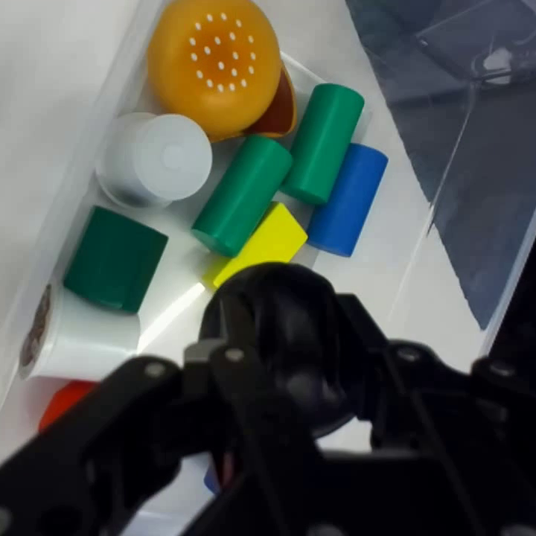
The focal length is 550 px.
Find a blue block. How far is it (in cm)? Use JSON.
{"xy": [337, 220], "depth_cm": 31.2}
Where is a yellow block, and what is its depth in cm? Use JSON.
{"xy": [278, 239], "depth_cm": 30.0}
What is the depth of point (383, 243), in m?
0.357
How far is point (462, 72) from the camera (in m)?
0.361
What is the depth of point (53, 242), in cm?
27.6
